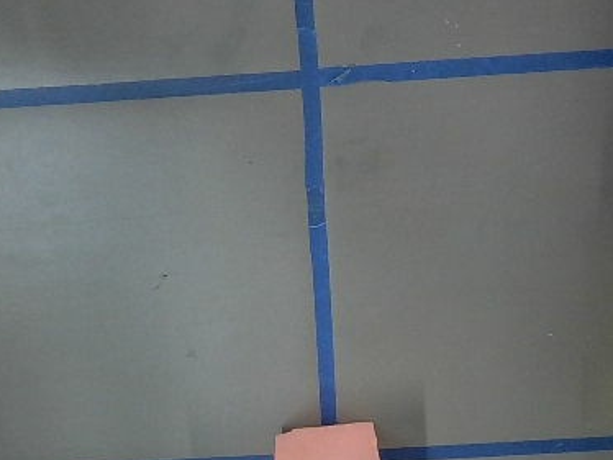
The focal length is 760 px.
Measure the straight-line distance from the spot at (x=454, y=249) to the spot at (x=482, y=429). (Unit: metres)
Roughly 0.121 meters in a straight line.
How far from the camera would you say the spot at (x=482, y=429) is? (Unit: metres)
Estimated at 0.479 meters.
What's the depth to the spot at (x=454, y=249)? (Unit: metres)
About 0.450 meters.
At what distance from the camera does the spot at (x=89, y=251) appear? (Unit: metres)
The camera is 0.451 meters from the spot at (x=89, y=251).
what depth is the spot at (x=300, y=108) at
(Unit: metres)
Its depth is about 0.429 meters.
From this vantage point, how far off is the spot at (x=56, y=437)? (Unit: metres)
About 0.482 meters.
How far off is the spot at (x=426, y=202) from whoever took this picture? (Unit: metres)
0.442 meters or so.
